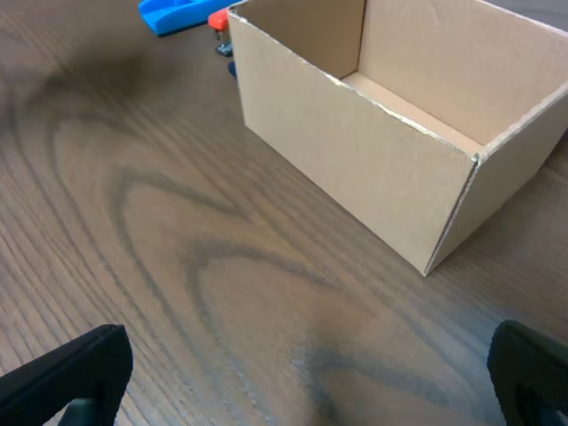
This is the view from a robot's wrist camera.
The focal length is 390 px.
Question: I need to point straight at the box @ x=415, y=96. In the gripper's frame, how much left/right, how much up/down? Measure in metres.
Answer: 0.090 m to the right / 0.026 m up

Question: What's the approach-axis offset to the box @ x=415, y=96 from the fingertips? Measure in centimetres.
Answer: 25.9 cm

